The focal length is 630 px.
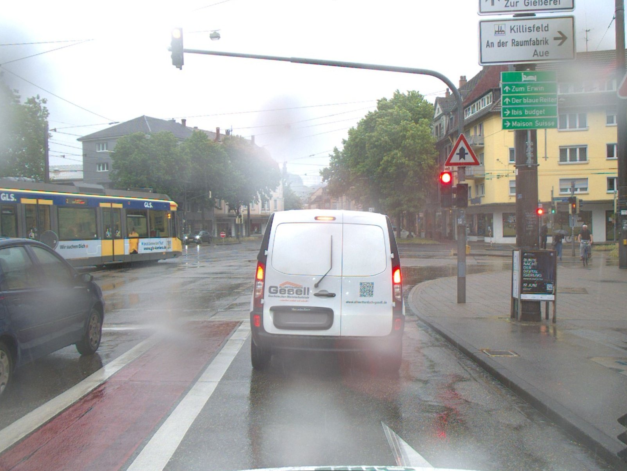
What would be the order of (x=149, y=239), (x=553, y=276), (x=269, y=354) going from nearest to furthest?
(x=269, y=354), (x=553, y=276), (x=149, y=239)

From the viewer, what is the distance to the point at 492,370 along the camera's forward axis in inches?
280

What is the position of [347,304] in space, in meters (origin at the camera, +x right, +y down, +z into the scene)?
(0.37, 0.71, 6.82)

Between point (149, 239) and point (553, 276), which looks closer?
point (553, 276)

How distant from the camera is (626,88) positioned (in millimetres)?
3759

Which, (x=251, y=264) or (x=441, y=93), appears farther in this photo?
(x=441, y=93)

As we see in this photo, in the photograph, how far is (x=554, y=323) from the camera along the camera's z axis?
36.0ft

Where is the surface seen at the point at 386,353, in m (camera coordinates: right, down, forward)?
(0.81, 1.24, 6.99)

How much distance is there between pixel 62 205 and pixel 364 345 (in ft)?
66.3

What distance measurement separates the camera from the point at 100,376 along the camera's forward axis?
6861 mm

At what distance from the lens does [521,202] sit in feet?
38.0

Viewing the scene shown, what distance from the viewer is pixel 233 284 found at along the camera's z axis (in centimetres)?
681

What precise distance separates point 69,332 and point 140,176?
71.5 meters

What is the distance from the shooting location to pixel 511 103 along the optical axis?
11.3 metres

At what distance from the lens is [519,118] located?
11.4 meters

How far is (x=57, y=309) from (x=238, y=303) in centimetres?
194

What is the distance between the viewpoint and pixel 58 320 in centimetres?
685

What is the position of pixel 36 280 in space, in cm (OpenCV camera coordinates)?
(-249, 38, 576)

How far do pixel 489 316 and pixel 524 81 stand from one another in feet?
13.8

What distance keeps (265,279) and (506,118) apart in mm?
6493

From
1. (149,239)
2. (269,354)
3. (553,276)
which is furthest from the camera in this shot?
(149,239)

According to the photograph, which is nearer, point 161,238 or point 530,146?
point 530,146

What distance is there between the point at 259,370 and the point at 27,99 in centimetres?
7865
